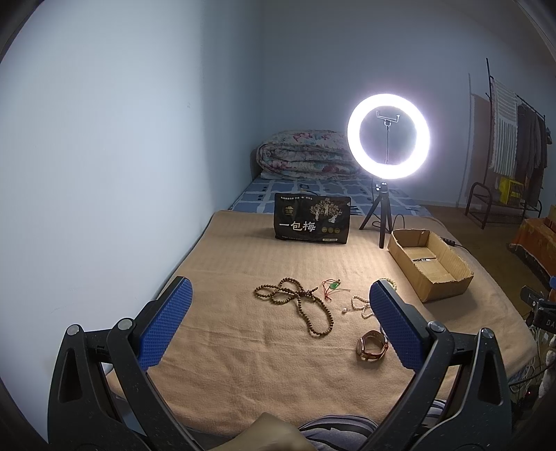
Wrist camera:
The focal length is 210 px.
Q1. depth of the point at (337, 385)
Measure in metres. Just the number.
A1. 0.257

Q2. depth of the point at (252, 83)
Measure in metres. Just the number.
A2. 1.221

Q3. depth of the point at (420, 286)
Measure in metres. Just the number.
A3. 0.401

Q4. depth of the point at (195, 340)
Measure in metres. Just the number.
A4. 0.337

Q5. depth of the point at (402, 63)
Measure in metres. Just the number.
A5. 1.313

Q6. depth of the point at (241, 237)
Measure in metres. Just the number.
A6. 0.696

